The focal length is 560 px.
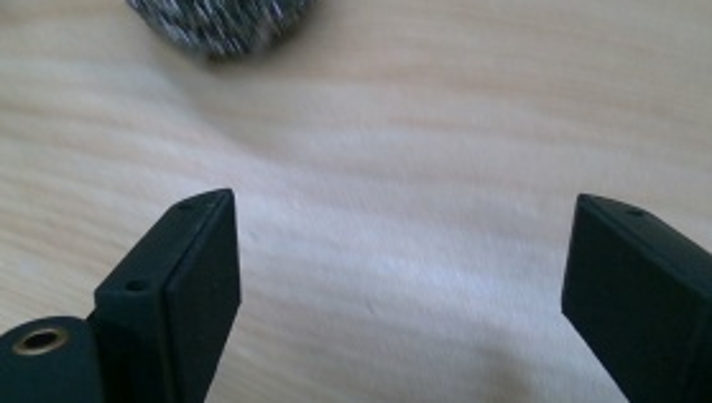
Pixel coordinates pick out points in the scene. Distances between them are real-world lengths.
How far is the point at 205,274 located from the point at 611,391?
9.2 centimetres

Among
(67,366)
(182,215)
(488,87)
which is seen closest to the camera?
(67,366)

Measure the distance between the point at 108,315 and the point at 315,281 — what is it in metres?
0.068

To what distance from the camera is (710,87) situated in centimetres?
15.8

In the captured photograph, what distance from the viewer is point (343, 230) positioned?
0.138 m

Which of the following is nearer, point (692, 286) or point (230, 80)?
point (692, 286)

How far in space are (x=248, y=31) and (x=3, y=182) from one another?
0.246ft

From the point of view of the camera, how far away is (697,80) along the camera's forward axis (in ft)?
0.523

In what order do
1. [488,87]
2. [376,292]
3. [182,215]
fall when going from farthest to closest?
[488,87]
[376,292]
[182,215]

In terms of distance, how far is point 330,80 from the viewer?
0.159 meters

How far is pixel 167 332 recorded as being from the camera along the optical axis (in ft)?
0.226

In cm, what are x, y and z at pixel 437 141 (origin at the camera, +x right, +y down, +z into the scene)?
(2.2, -1.6, 14.9)

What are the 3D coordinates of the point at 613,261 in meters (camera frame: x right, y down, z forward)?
(0.040, 0.009, 0.086)

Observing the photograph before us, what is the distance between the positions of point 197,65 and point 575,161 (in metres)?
0.109

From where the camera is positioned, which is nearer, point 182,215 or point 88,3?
point 182,215

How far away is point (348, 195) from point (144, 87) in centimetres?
6.7

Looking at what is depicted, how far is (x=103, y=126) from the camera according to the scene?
0.498 ft

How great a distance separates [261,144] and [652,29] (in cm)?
12.3

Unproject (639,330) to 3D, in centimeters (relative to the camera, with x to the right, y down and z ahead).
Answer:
(4.1, 1.9, 7.9)

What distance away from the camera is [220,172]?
0.145m

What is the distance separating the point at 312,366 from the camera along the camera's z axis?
0.403 ft

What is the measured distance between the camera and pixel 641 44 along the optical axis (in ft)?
0.543

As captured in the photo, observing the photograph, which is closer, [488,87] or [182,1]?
[182,1]
